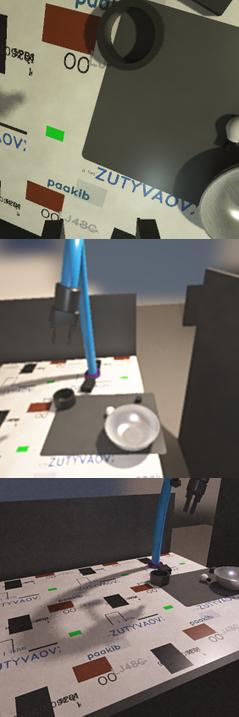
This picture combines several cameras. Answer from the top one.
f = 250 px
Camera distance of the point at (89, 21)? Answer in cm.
roughly 42.2 centimeters
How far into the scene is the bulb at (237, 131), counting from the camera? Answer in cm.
roughly 39.2 centimeters
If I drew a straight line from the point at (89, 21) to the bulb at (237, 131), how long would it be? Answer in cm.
roughly 29.5 centimeters
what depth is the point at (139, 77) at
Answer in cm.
roughly 43.3 centimeters
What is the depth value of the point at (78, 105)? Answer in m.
roughly 0.475 meters
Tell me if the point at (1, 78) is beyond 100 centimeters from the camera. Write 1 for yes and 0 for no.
0
